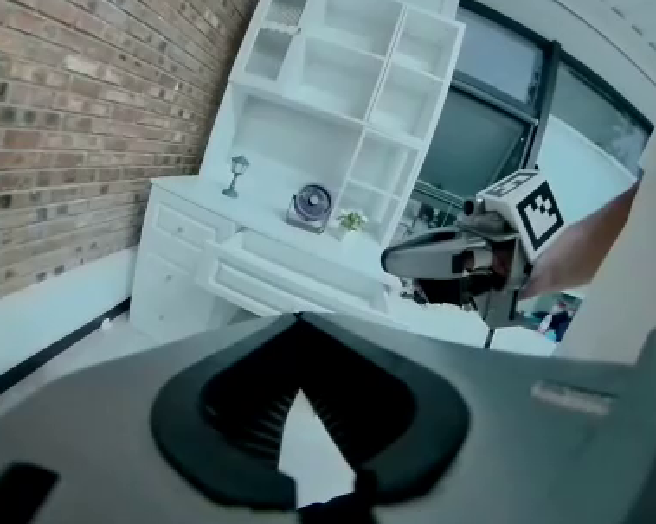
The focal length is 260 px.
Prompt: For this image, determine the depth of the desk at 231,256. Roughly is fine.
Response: roughly 68 centimetres

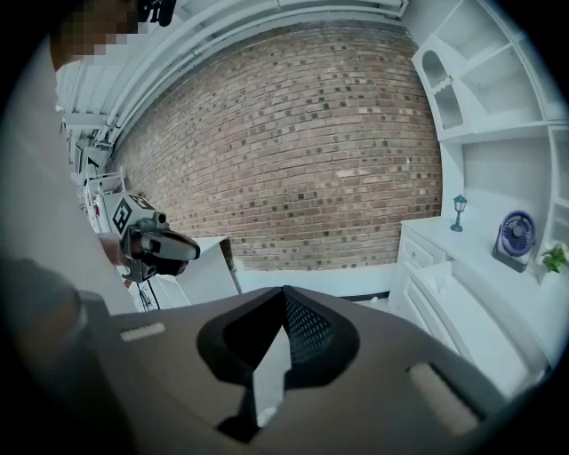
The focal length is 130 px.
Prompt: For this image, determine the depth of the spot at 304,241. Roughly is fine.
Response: roughly 103 centimetres

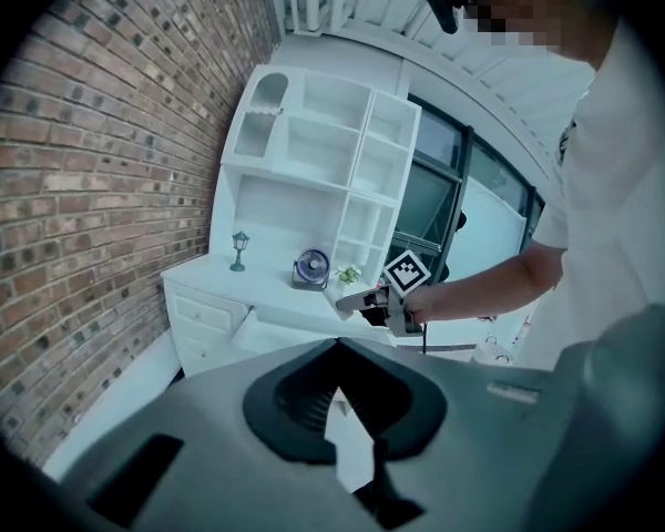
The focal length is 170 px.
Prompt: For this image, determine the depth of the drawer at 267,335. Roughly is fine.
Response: roughly 60 centimetres

